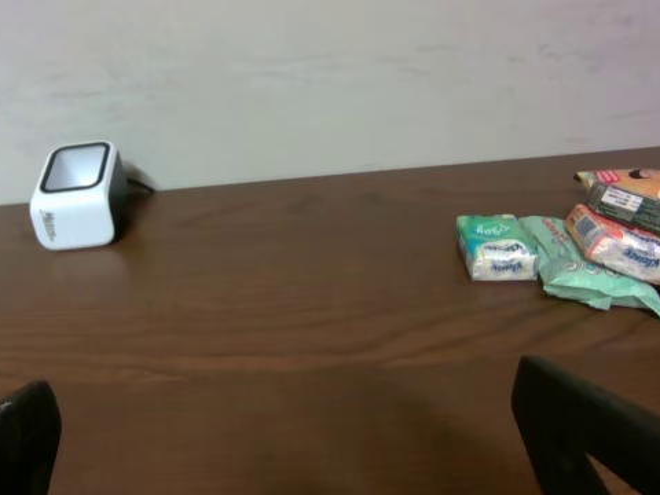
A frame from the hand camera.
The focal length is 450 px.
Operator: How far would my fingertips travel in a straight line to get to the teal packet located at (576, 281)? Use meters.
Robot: I estimate 0.342 m.
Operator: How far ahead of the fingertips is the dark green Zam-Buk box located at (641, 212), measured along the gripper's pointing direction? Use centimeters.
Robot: 25.4 cm from the fingertips.
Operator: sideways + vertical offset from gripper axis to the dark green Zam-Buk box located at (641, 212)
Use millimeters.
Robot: Move 286 mm right and 48 mm down.
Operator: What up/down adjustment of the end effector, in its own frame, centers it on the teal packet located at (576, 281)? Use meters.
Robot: The gripper should go 0.096 m down.
